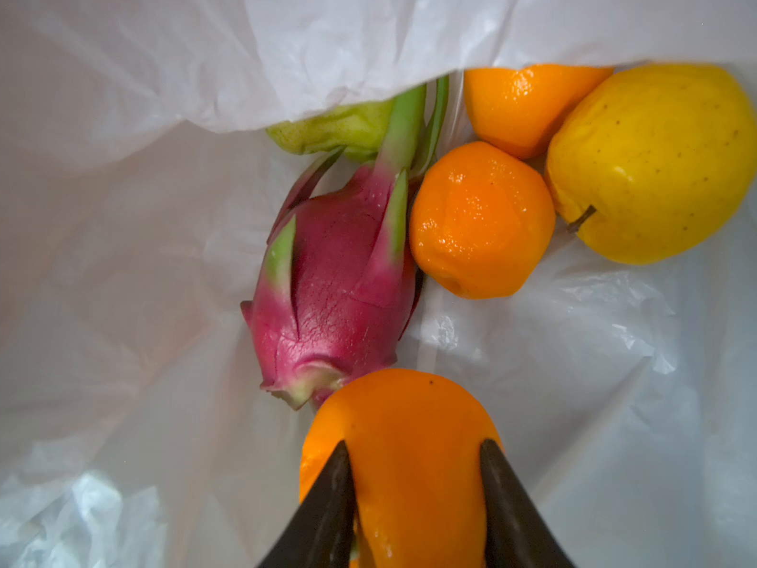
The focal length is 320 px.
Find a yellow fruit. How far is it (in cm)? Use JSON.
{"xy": [656, 149], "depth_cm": 10.8}
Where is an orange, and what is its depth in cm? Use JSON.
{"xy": [484, 215], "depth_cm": 14.7}
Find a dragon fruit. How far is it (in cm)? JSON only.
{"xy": [328, 312], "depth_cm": 14.4}
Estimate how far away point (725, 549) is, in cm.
16.4
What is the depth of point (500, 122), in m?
0.147
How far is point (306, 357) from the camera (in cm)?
14.6
